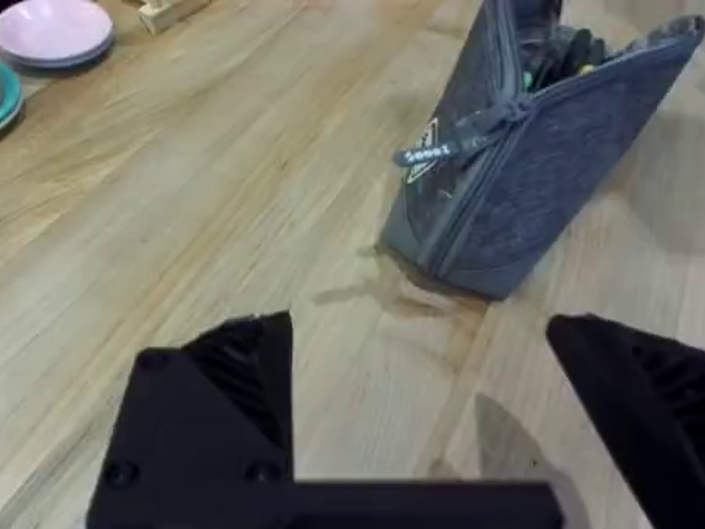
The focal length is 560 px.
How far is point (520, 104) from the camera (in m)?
0.25
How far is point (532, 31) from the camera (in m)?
0.38
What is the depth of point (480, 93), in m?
0.27
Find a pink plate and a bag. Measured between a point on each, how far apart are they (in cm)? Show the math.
Pink plate: at (45, 30), depth ≈ 39.7 cm
Bag: at (512, 156), depth ≈ 26.0 cm
Offset across the image ≈ 30.1 cm
Depth offset = 39.7 - 26.0 = 13.7 cm
Distance = √(offset across the image² + depth offset²) = √(30.1² + 13.7²) = 33.1 cm
